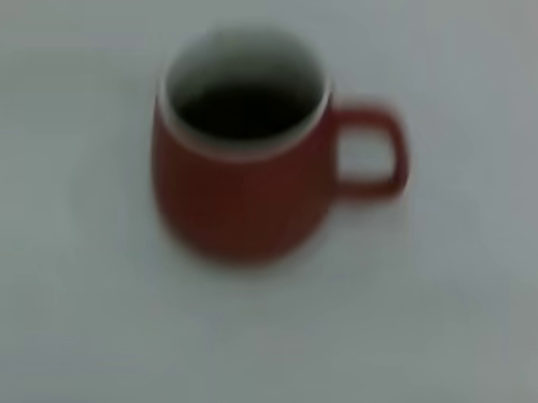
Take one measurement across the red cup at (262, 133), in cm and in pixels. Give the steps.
Physical size ≈ 10.9 cm
Opposite edges: (212, 32), (312, 232)
Apparent size = sqrt((312 - 212)^2 + (232 - 32)^2) = 224 px
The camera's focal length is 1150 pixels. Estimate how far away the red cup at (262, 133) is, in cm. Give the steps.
Depth = focal length * physical size / apparent size = 1150 * 10.9 / 224 = 56.0 cm
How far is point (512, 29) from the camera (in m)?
0.679
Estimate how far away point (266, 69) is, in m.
0.565
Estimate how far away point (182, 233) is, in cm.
58.3
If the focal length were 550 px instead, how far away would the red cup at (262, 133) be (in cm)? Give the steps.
Depth = focal length * physical size / apparent size = 550 * 10.9 / 224 = 26.8 cm
